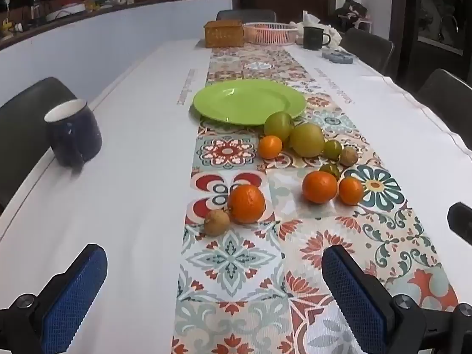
[request] Width across the small brown kiwi near (217,221), please. In inches, please. Round it.
[reply] 1
[request] What's farther from the viewpoint: the dark blue mug near (73,137) or the patterned runner near (242,307)?
[reply] dark blue mug
[request] What's the length of the vector from the dark green tomato near (330,170) to the dark blue mug near (73,137)? In inches, please. Round it.
[reply] 14
[request] Before the grasp: does the round orange near (246,203) fit within a 1 in grip aperture?
[reply] no
[request] Camera-wise, the small brown kiwi near (217,221) or the glossy green plate near (248,102), which is closer?
[reply] small brown kiwi
[request] what is distance of the long white table near (116,206) to the camera
In inches, please. Round it.
[reply] 12
